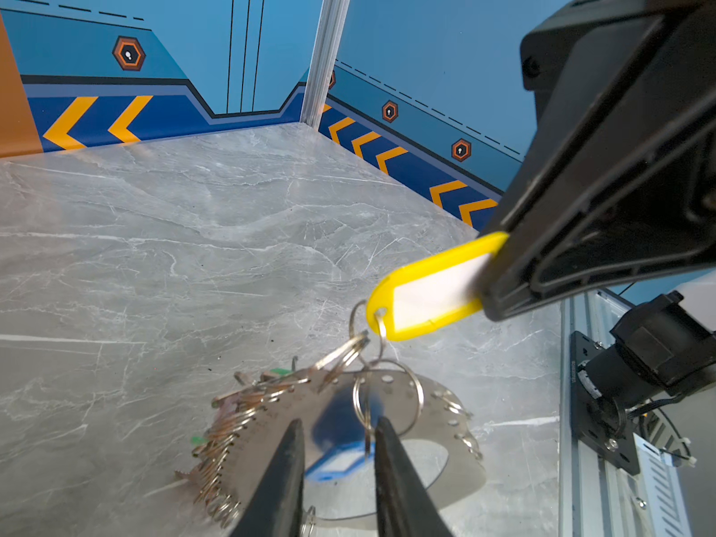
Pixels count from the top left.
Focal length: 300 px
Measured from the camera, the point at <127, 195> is 14.9 inches away.
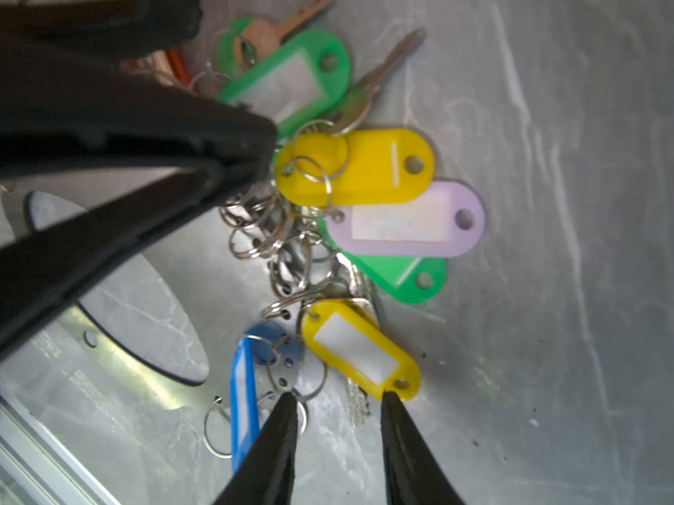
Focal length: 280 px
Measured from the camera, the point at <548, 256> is 3.5 inches away.
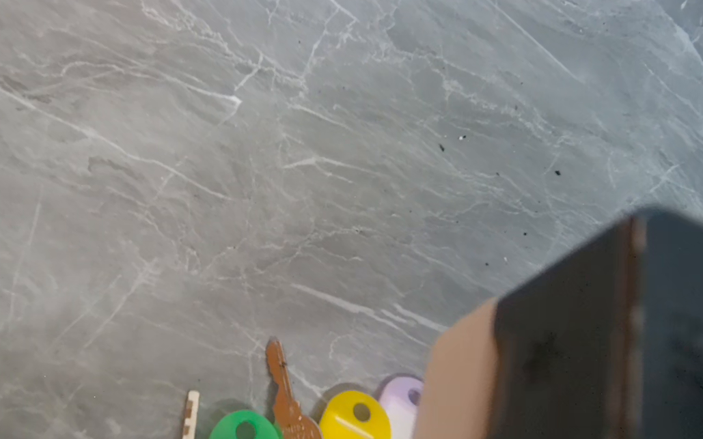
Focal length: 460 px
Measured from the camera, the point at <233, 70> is 6.8 inches away.
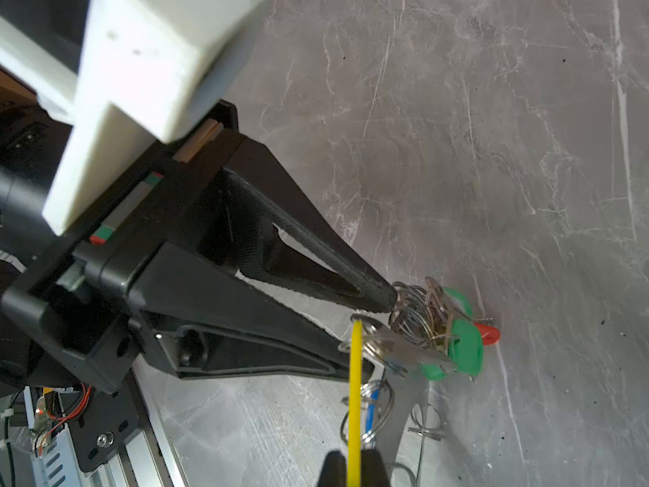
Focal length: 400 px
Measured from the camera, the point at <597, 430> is 9.7 inches away.
